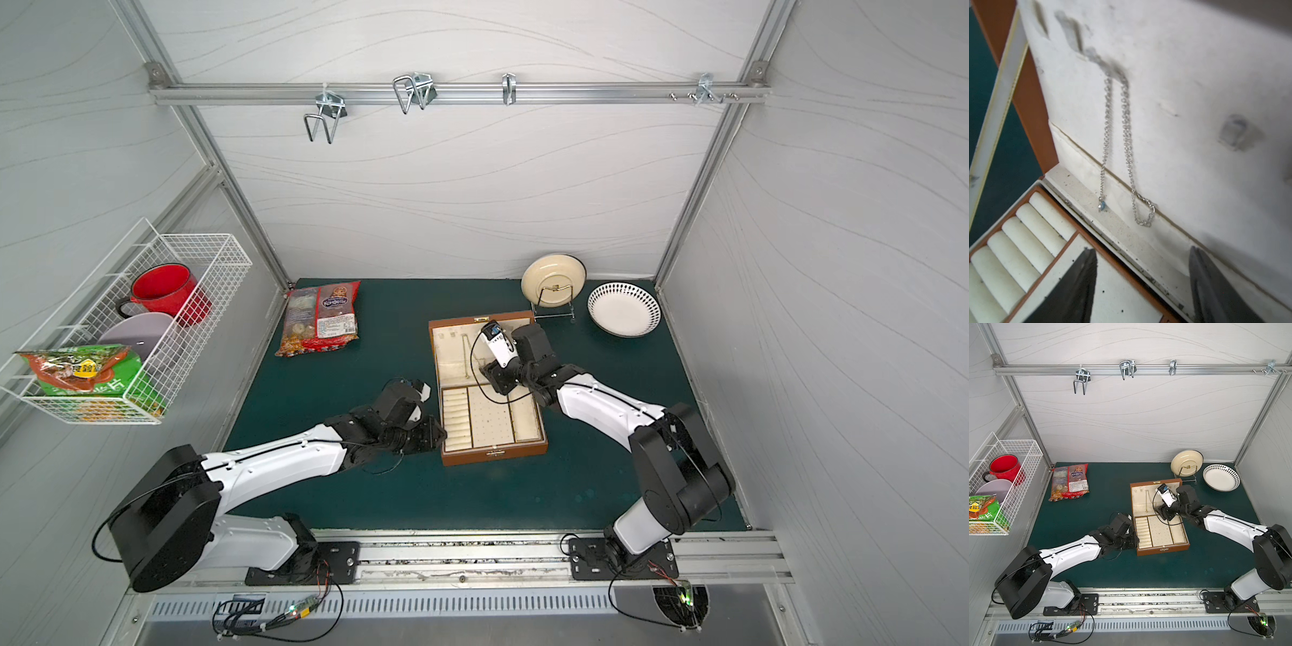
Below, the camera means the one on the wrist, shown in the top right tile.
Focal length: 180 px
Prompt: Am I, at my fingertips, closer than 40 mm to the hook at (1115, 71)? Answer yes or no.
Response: no

